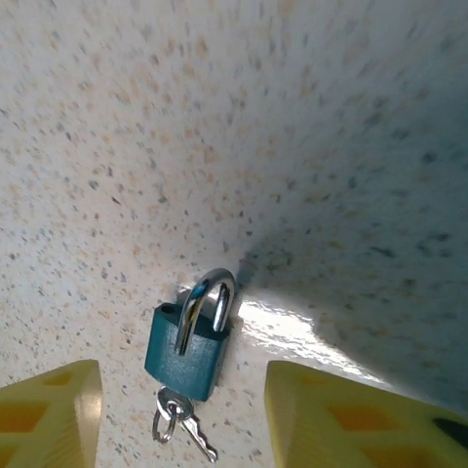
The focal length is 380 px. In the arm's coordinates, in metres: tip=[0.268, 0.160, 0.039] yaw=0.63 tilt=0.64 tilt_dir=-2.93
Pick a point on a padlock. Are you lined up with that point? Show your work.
Padlock: pixel (188, 345)
Where the gripper would land, going straight down: (233, 337)
Gap right in the picture: about -0.009 m
Gap up in the picture: about -0.001 m
Picture right, in the arm's axes = (cos(yaw), sin(yaw)) = (cos(0.63), sin(0.63)) = (0.808, 0.589)
Picture up, in the arm's axes = (-sin(yaw), cos(yaw)) = (-0.589, 0.808)
Move = gap right * picture right + gap up * picture up = -0.009 * (0.808, 0.589) + (-0.001) * (-0.589, 0.808) = (-0.007, -0.006) m
Target = tip + move = (0.268, 0.160) + (-0.007, -0.006) = (0.261, 0.154) m
Length of the move = sqrt((-0.007)^2 + (-0.006)^2) = 0.009 m
Lined up (within 0.02 m)? 0.009 < 0.02, so yes
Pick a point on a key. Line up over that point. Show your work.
Key: pixel (195, 435)
Where the gripper would land, going straight down: (233, 337)
Gap right in the picture: about -0.017 m
Gap up in the picture: about -0.045 m
Picture right, in the arm's axes = (cos(yaw), sin(yaw)) = (cos(0.63), sin(0.63)) = (0.808, 0.589)
Picture up, in the arm's axes = (-sin(yaw), cos(yaw)) = (-0.589, 0.808)
Move = gap right * picture right + gap up * picture up = -0.017 * (0.808, 0.589) + (-0.045) * (-0.589, 0.808) = (0.013, -0.046) m
Target = tip + move = (0.268, 0.160) + (0.013, -0.046) = (0.281, 0.114) m
Length of the move = sqrt(0.013^2 + (-0.046)^2) = 0.048 m
Already lined up (within 0.02 m)? 0.048 >= 0.02, so no
